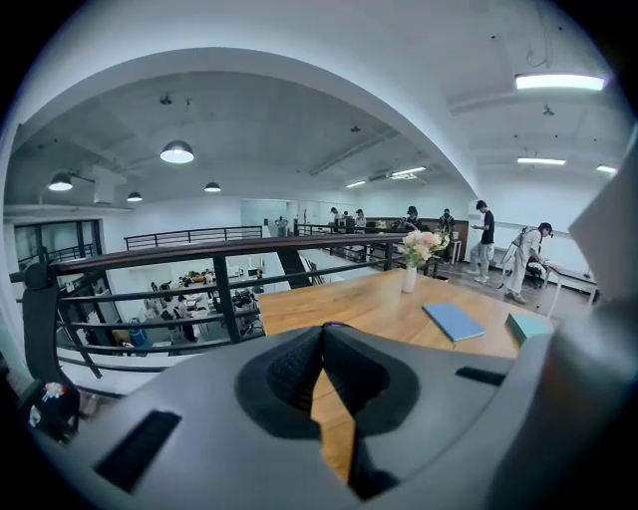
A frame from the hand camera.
Operator: Which one is closer up, the point at 373,148 or the point at 344,283?
Robot: the point at 344,283
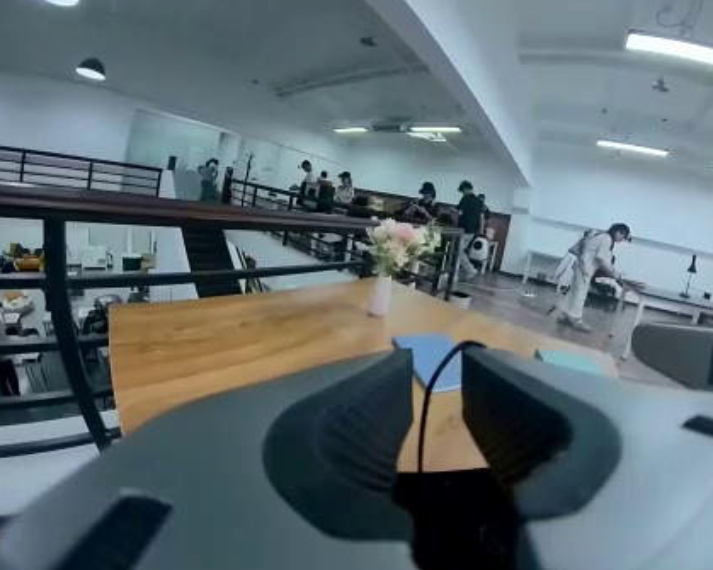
Operator: Which one is closer up, the point at 570,22 or the point at 424,201?
Robot: the point at 570,22
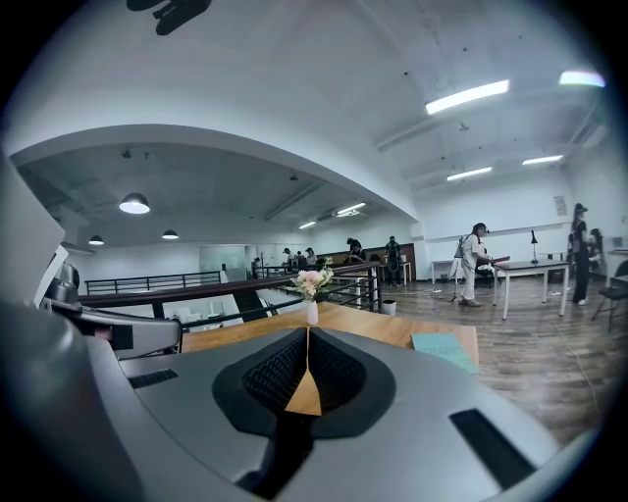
Operator: Which one is closer up, the point at 247,164 or the point at 376,250?
Robot: the point at 247,164
